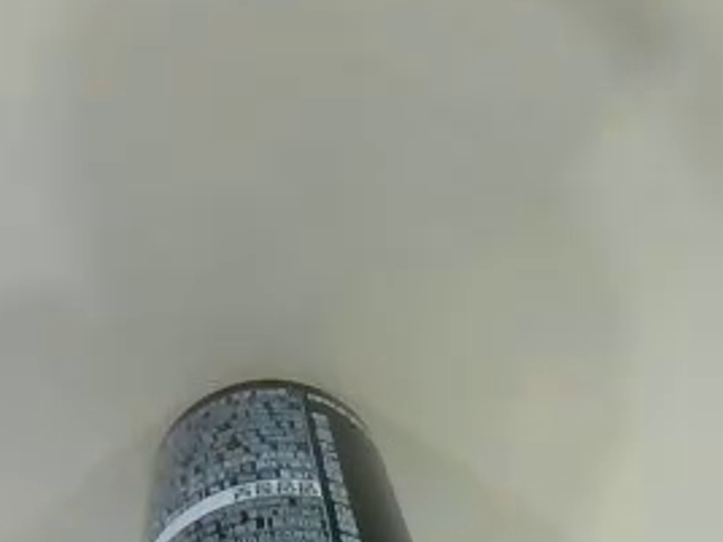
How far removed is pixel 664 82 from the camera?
0.724 ft

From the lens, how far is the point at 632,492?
25.5cm

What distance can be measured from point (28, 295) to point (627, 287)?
0.468 feet

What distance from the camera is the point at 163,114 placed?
209 mm

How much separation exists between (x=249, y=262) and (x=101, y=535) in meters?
0.08

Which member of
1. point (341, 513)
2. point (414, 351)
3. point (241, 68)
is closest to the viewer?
point (341, 513)

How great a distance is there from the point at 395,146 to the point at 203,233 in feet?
0.15

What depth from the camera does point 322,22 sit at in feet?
0.68

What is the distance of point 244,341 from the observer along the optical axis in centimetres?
22.7

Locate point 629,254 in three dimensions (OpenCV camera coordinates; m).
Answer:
(0.065, -0.005, 0.233)

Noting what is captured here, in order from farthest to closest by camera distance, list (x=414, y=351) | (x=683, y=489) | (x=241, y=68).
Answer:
1. (x=683, y=489)
2. (x=414, y=351)
3. (x=241, y=68)

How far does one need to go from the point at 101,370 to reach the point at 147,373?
0.01 meters

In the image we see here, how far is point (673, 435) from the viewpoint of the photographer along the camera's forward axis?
25.1cm

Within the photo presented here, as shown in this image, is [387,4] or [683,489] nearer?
[387,4]

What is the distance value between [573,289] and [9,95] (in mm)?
137

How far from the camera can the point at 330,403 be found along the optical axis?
0.23 metres

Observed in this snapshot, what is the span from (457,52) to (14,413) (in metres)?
0.13

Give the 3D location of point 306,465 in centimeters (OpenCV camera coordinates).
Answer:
(-0.9, 3.3, 16.7)

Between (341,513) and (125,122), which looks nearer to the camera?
(341,513)

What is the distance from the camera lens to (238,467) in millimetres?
171

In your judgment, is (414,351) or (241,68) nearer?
(241,68)

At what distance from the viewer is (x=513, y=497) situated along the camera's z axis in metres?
0.25

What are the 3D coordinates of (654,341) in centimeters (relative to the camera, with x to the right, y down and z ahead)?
(7.4, 1.6, 24.1)
